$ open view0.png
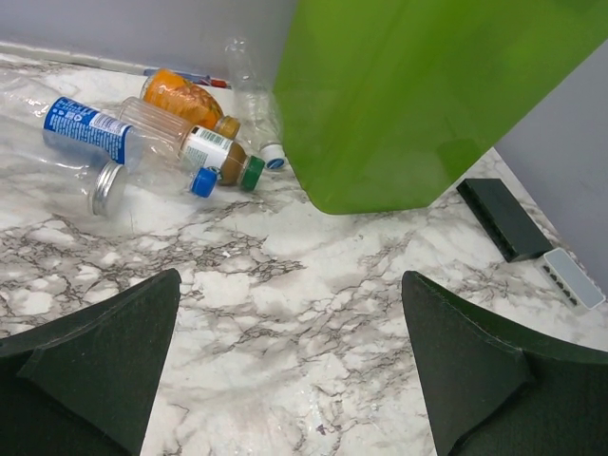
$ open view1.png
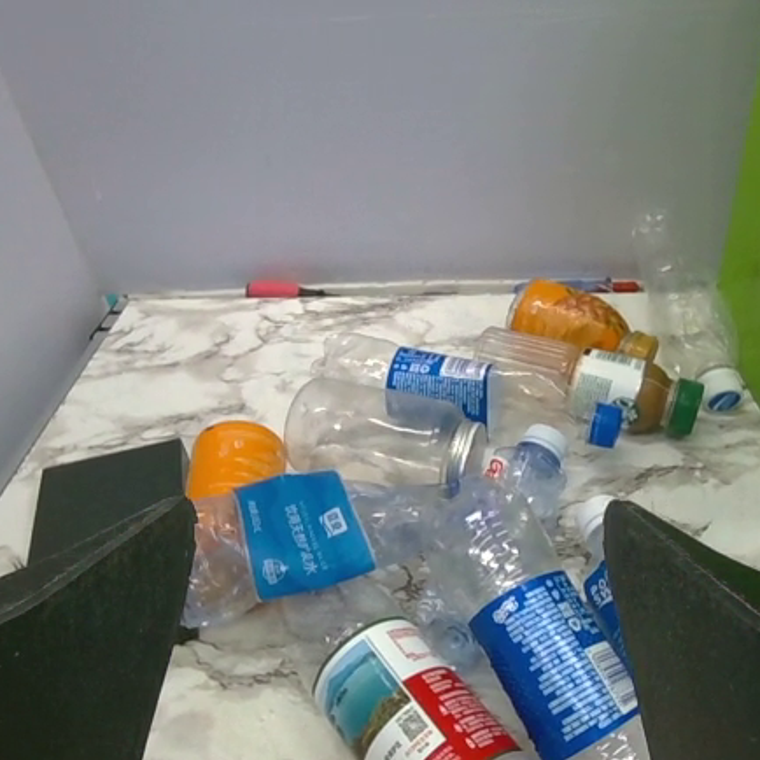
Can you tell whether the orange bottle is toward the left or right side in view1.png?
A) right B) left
A) right
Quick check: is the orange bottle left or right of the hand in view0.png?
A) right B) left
B) left
